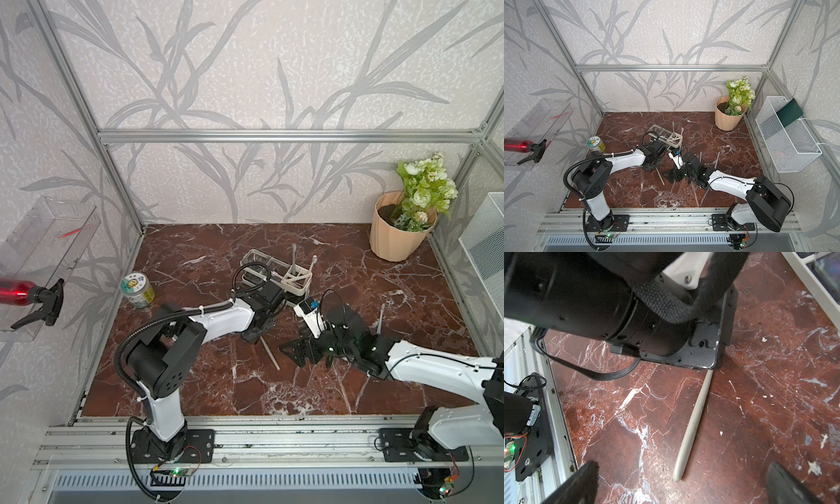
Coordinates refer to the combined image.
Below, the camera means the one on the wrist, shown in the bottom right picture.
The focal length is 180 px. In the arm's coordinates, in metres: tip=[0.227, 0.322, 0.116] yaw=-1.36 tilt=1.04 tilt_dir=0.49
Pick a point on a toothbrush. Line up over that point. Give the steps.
Toothbrush: pixel (692, 423)
Going straight down, the gripper lands at: (727, 472)
Error right in the image: about -0.034 m
Error up in the image: about 0.046 m
Image right, in the arm's axes = (cos(yaw), sin(yaw)) = (cos(-1.36), sin(-1.36)) = (0.209, -0.978)
Image up, in the arm's axes = (-sin(yaw), cos(yaw)) = (0.978, 0.209)
Move = error right * image right + error up * image up = -0.034 * (0.209, -0.978) + 0.046 * (0.978, 0.209) = (0.038, 0.043) m
Target = tip + move = (0.227, 0.322) + (0.038, 0.043) = (0.265, 0.365) m
Length of the move = sqrt(0.038^2 + 0.043^2) = 0.057 m
Already lined up (within 0.02 m)? 0.057 >= 0.02, so no
